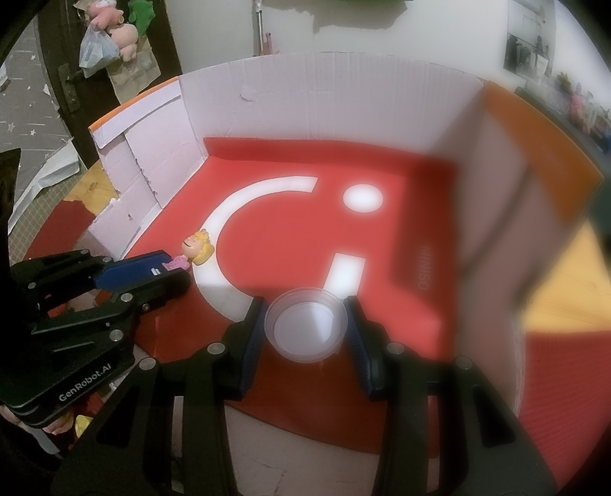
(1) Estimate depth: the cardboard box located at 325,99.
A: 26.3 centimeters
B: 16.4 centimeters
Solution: B
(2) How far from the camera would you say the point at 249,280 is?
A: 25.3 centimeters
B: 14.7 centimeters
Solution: B
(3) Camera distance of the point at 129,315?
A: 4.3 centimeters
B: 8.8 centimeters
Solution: B
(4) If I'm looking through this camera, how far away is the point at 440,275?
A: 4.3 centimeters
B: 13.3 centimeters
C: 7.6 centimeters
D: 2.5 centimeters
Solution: B
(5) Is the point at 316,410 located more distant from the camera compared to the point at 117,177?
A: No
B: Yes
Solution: A
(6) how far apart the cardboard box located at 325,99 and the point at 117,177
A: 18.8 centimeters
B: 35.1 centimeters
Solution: A
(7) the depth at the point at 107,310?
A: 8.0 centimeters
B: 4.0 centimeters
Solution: A
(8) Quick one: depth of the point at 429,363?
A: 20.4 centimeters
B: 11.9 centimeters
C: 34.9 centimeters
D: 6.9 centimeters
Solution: D
